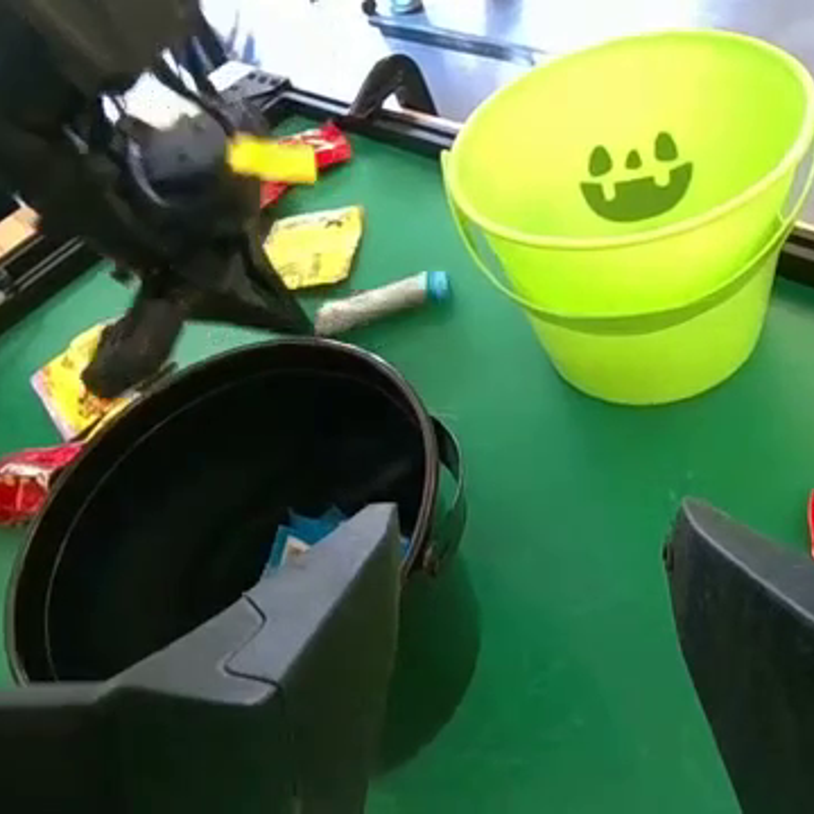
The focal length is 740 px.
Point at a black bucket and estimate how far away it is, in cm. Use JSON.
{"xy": [290, 426], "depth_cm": 30.2}
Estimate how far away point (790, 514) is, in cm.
30.0
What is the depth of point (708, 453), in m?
0.328
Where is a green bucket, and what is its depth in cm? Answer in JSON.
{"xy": [622, 161], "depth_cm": 38.0}
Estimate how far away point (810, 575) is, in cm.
7.9
